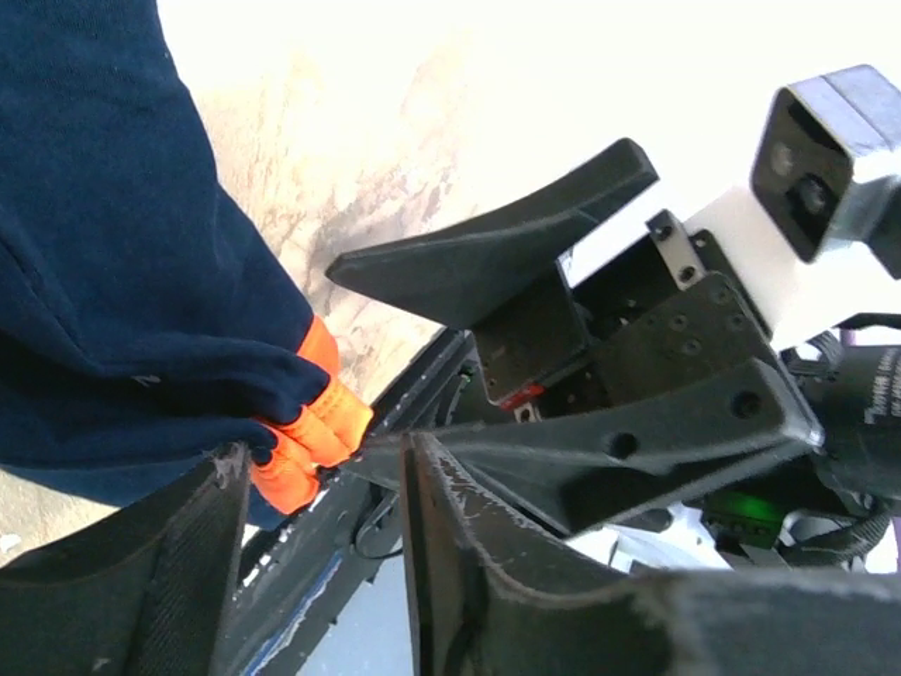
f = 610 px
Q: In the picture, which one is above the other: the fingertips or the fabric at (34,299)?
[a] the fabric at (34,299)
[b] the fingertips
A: [a] the fabric at (34,299)
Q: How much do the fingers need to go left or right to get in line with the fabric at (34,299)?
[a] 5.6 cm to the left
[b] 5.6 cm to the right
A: [a] 5.6 cm to the left
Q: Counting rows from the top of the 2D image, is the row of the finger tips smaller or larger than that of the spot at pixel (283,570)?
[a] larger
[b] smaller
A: [b] smaller
